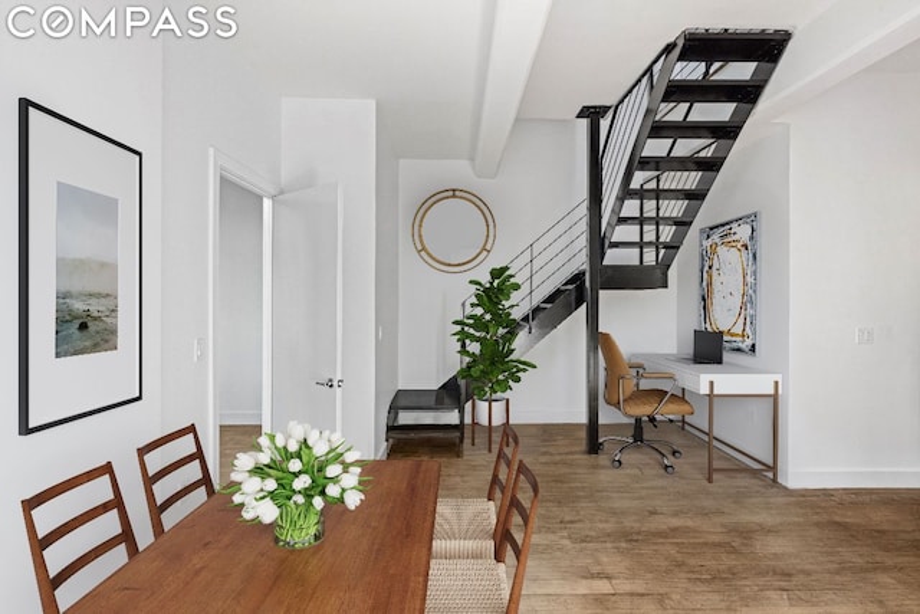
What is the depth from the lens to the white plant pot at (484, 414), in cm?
562.9
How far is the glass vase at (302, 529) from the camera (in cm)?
152.7
